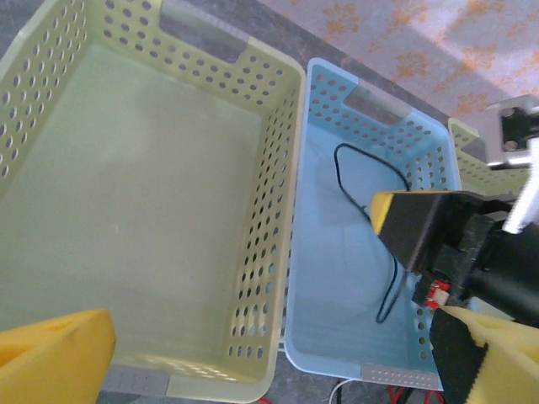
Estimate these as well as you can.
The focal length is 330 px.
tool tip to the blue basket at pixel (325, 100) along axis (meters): 0.33
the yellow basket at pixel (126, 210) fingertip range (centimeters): 22
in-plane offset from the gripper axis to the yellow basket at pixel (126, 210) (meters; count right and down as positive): [-0.12, 0.06]
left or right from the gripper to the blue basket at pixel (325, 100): right
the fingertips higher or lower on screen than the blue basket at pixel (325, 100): lower
